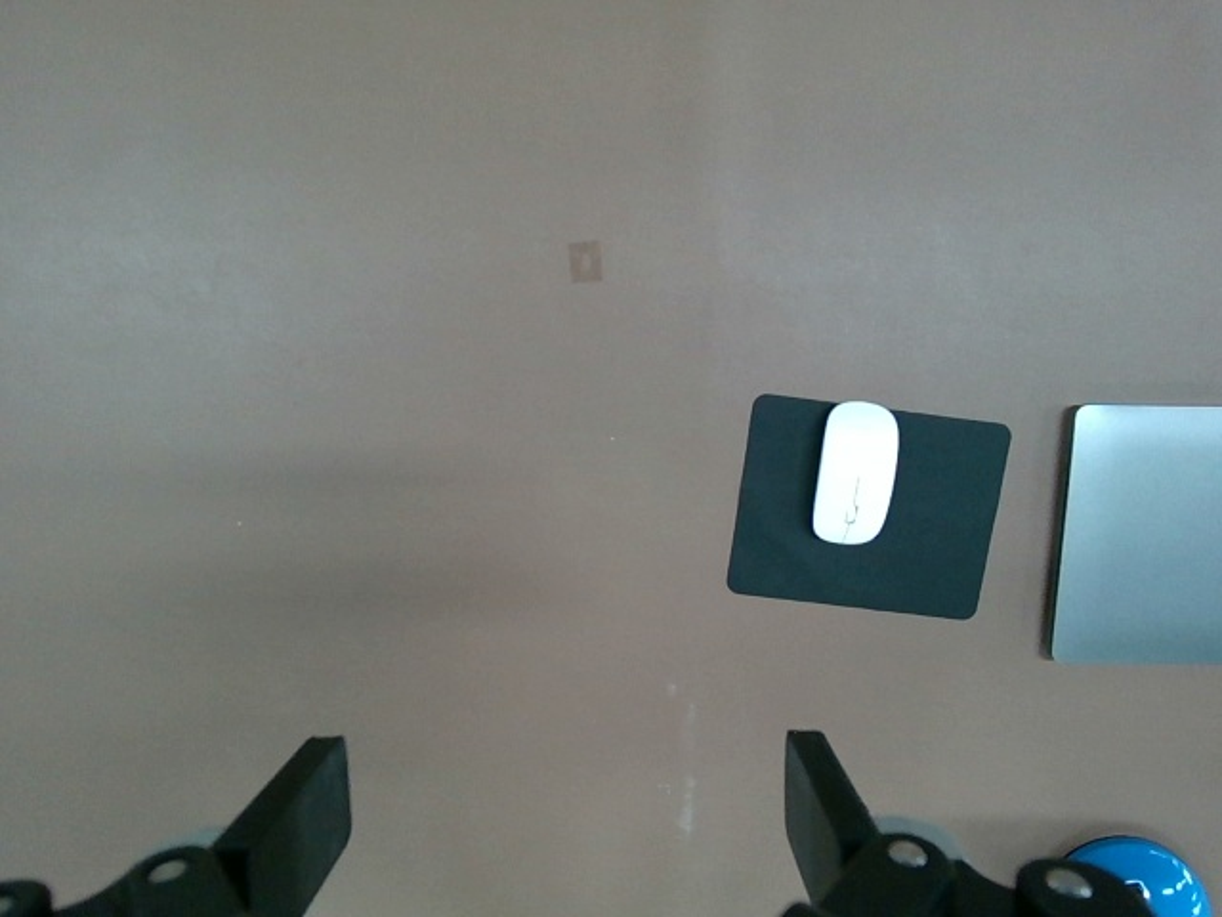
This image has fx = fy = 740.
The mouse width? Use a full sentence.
The mouse is approximately 2.3 in in width.
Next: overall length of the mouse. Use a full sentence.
From one end to the other, the mouse is roughly 4.5 in.
